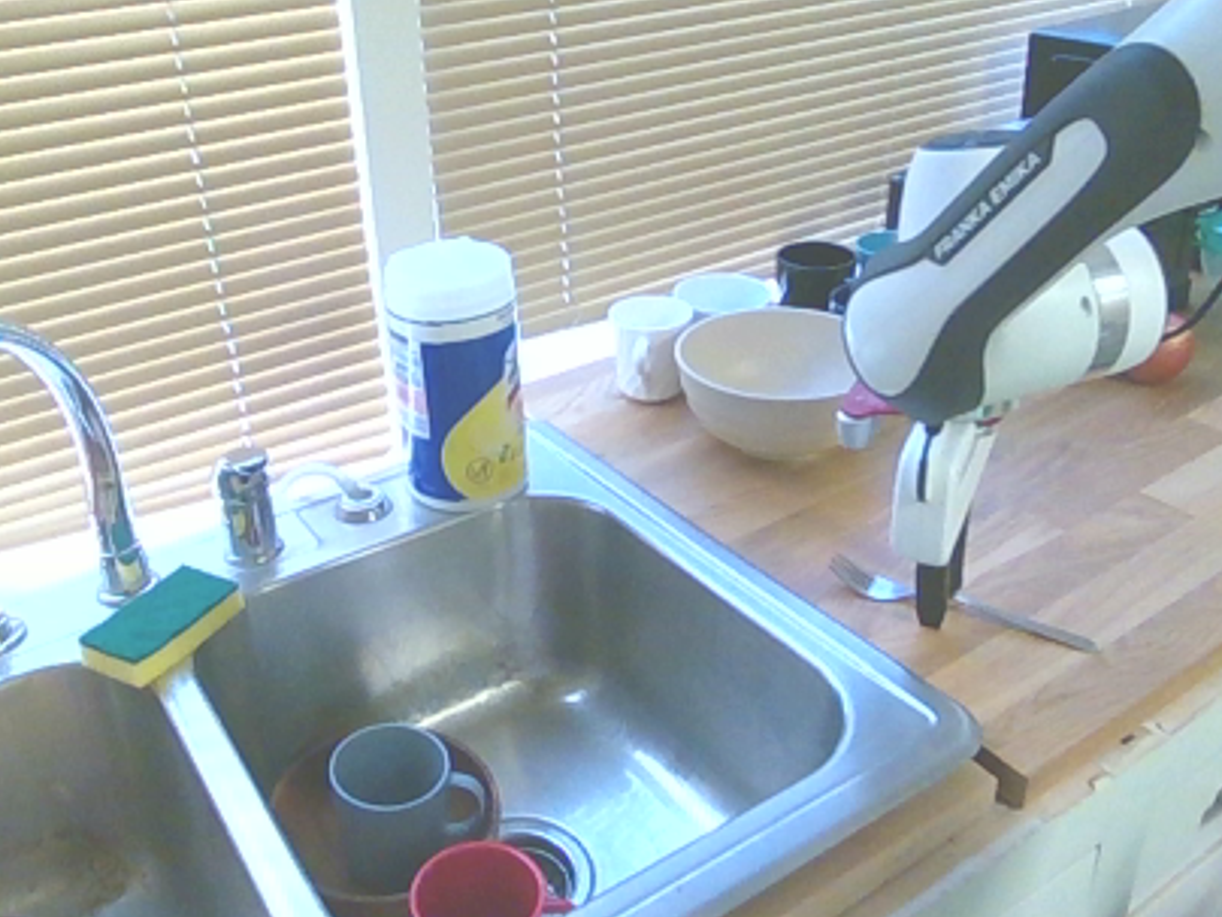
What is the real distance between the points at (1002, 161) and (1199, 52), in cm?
9.6
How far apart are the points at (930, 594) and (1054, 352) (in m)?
0.251
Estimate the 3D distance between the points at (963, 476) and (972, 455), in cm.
3.1
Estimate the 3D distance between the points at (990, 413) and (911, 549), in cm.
10.1
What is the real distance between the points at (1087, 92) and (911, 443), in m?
0.292
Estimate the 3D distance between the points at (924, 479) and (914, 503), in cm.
2.0
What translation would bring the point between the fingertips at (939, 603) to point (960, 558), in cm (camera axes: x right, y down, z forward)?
2.1, -3.0, 1.4
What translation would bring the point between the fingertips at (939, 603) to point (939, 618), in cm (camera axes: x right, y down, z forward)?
-1.5, 0.0, -4.4
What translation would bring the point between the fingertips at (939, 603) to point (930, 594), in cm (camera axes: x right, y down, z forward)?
-2.5, -1.8, -5.2
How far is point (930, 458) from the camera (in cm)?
72.8
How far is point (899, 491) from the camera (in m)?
0.738
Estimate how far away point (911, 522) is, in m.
0.739
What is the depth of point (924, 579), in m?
0.809
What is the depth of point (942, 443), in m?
0.739
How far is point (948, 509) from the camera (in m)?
0.729
